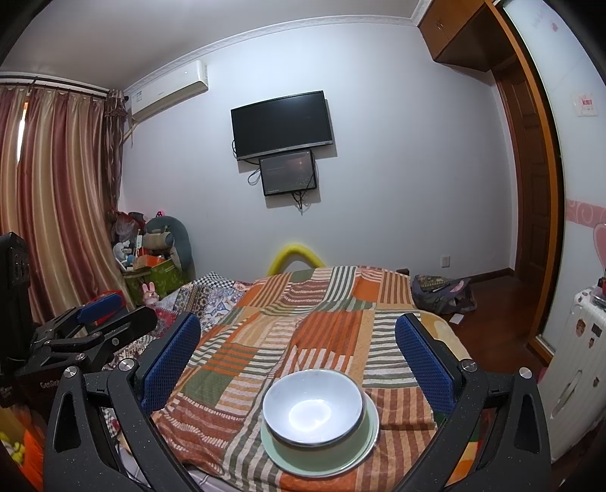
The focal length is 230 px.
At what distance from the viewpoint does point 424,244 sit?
1676 millimetres

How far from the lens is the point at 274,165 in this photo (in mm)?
1601

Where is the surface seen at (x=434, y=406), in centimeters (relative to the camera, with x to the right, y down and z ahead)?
(6.0, 6.7, 7.2)

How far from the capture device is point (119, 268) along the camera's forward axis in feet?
5.092

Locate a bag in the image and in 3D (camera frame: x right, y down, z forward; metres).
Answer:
(442, 293), at (0.994, 0.282, 1.349)

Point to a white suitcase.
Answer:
(580,371)

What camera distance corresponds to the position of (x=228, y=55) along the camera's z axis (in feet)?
4.792

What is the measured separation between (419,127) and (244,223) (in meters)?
1.591

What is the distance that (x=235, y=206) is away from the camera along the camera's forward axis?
179.5 centimetres

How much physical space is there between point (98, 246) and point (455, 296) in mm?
2695

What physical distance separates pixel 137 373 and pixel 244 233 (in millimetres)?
1815

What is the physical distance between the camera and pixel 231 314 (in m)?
0.902

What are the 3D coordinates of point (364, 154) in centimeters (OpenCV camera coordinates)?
(50.5, -72.0, 157.0)

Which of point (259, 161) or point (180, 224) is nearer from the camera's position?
point (259, 161)

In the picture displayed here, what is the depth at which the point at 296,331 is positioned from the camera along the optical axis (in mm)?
591

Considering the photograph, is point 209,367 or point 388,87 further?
point 388,87

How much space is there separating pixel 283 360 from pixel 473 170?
200.8cm

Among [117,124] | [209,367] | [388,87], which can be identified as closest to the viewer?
[209,367]

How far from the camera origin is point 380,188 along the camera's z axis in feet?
5.306
